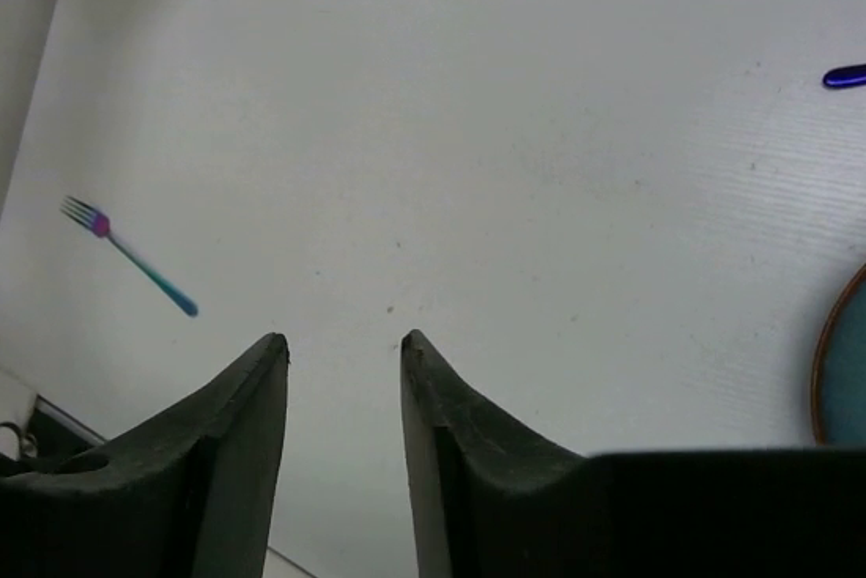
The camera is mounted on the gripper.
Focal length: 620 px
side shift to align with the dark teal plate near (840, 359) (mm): right: 244
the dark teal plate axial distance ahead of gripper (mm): 78
